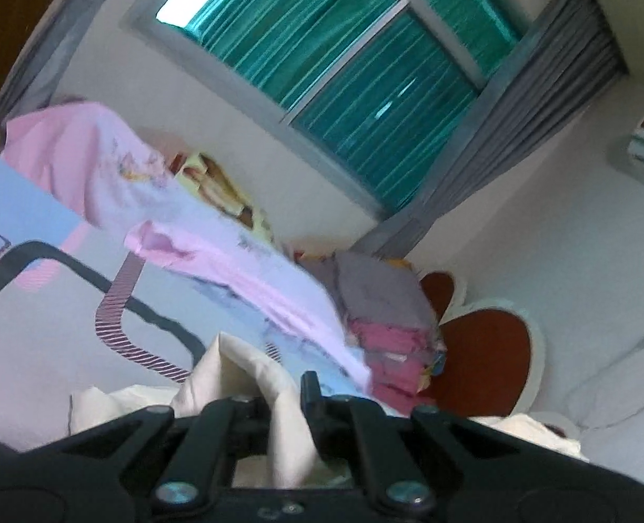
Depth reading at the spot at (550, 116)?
5.9 feet.
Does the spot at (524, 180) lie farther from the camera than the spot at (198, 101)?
Yep.
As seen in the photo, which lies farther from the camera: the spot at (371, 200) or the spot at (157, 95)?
The spot at (371, 200).
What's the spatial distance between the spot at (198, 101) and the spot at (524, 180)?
5.9 feet.
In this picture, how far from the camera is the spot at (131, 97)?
4.7 feet.
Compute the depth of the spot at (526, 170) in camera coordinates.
6.6 feet.
